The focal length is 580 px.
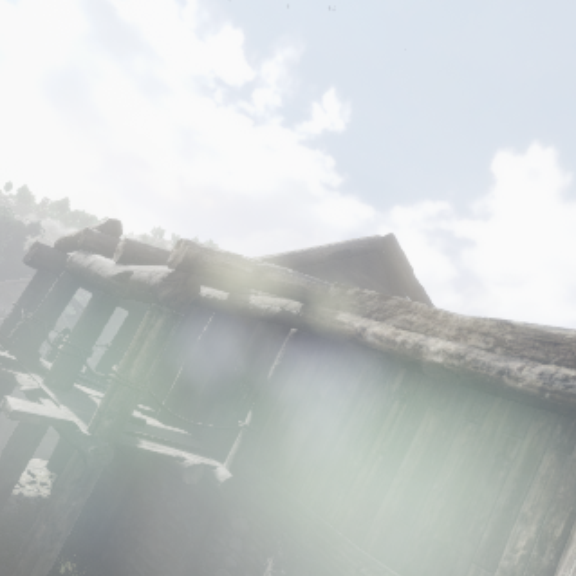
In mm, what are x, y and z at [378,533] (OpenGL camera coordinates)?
(971, -2663, -6063)

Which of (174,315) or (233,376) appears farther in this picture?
(233,376)

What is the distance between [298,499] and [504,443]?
8.86ft

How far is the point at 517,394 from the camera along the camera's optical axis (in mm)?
5731

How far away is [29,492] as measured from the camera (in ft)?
37.0

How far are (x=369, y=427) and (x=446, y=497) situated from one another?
138cm

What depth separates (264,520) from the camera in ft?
23.9

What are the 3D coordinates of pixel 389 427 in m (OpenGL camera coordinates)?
(1.19, -1.66, -6.69)

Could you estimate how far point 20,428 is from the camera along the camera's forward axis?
870cm

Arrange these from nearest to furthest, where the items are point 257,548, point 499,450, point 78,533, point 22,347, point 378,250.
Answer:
point 499,450
point 257,548
point 78,533
point 22,347
point 378,250

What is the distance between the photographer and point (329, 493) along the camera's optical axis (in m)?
6.78

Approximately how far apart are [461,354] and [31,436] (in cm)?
647

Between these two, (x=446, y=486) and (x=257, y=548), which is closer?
(x=446, y=486)

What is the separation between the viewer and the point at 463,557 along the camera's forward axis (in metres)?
5.32

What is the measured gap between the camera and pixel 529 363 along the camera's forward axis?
580 cm

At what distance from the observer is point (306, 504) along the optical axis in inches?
273

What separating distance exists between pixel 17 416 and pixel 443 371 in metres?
5.07

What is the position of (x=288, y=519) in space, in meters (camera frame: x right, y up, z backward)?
(0.00, -2.88, -6.97)

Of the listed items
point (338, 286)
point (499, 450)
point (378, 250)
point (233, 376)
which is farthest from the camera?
point (378, 250)

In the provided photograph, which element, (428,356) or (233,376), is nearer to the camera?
(428,356)

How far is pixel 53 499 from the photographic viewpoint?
6782mm

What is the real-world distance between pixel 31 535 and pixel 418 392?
16.1ft

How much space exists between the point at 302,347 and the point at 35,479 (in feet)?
24.6
